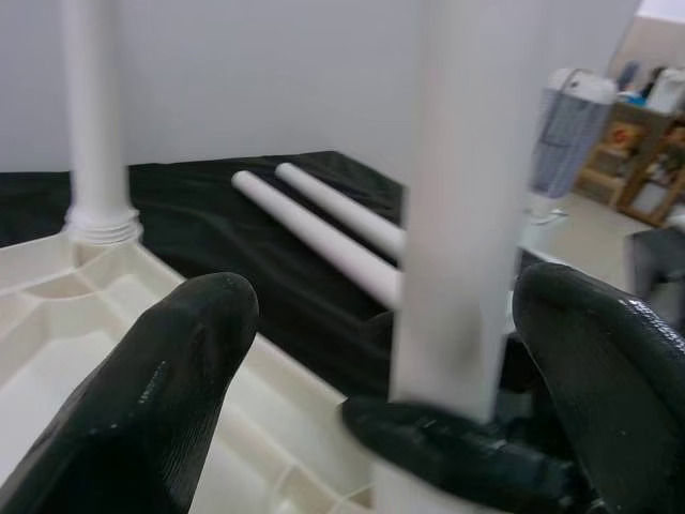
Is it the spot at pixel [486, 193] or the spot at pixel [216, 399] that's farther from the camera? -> the spot at pixel [486, 193]
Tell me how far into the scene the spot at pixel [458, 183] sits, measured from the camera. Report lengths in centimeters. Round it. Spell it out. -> twelve centimetres
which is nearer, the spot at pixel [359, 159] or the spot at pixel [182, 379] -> the spot at pixel [182, 379]
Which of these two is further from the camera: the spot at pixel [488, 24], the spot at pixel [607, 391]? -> the spot at pixel [488, 24]
